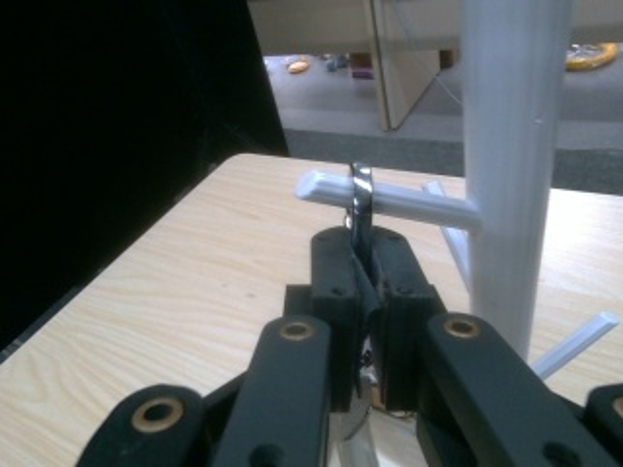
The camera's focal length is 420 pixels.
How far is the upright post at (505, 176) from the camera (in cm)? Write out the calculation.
True size ≈ 2.0 cm
Edges: (465, 173), (550, 180)
Apparent size = sqrt((550 - 465)^2 + (180 - 173)^2) = 85 px
Distance = focal length * true size / apparent size = 420 * 2.0 / 85 = 9.9 cm
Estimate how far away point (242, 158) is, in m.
0.569
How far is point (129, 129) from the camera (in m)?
1.000
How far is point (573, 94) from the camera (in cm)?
174.5
